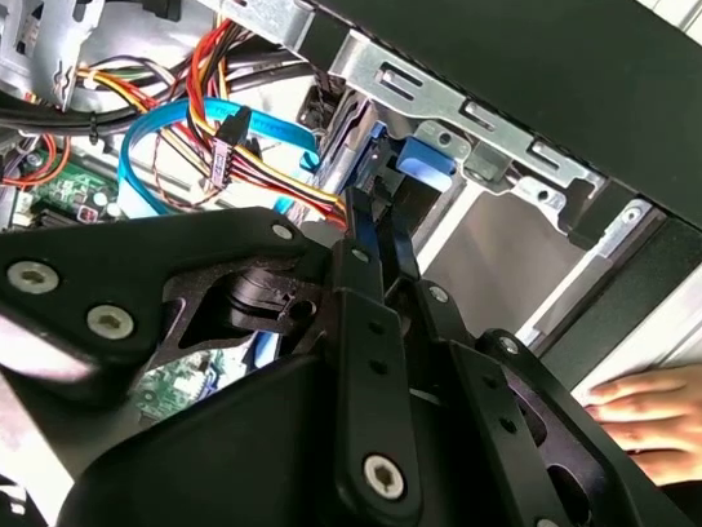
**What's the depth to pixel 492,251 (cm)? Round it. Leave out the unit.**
26

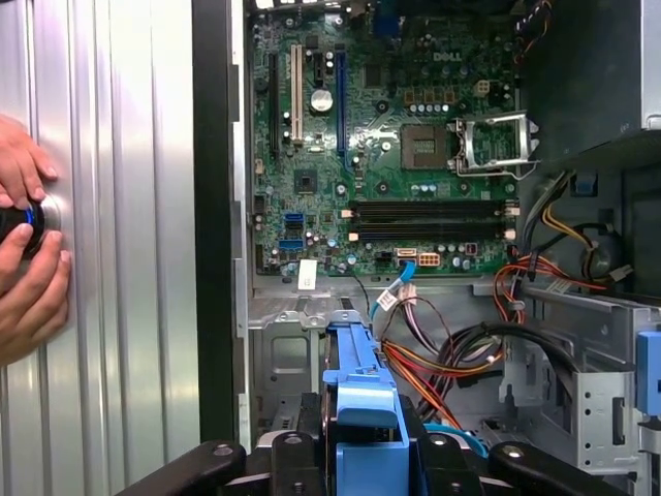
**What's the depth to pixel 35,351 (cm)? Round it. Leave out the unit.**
40

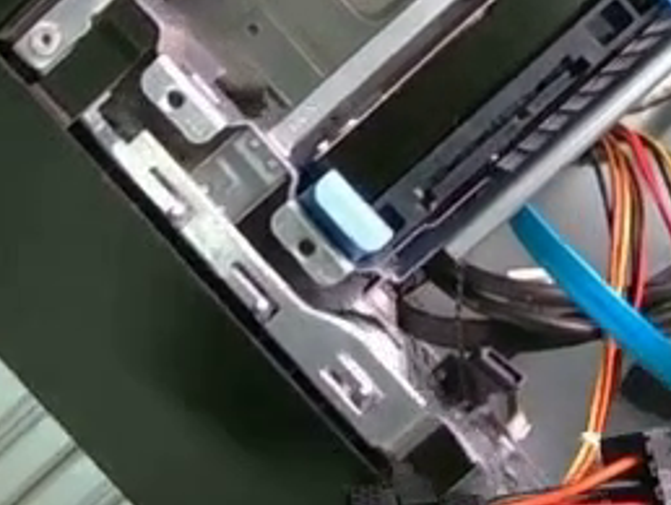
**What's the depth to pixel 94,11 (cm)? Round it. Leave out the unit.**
18

